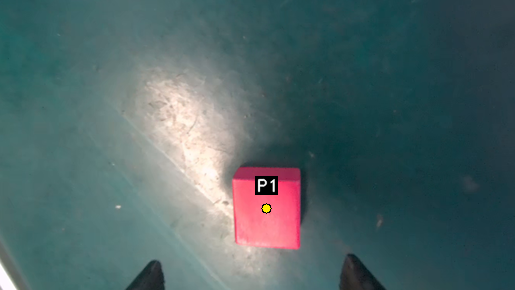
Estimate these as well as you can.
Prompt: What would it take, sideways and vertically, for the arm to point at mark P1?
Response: right: 1.1 cm, up: 0.6 cm

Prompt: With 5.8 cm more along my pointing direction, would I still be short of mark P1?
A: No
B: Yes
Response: A: No

